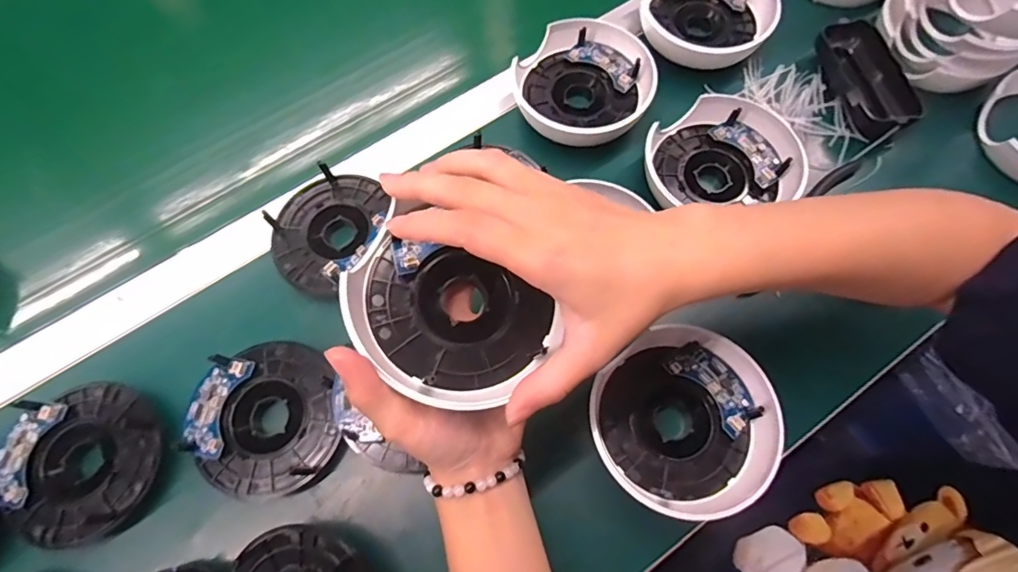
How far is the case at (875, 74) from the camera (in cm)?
43.1
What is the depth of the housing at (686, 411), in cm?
33.1
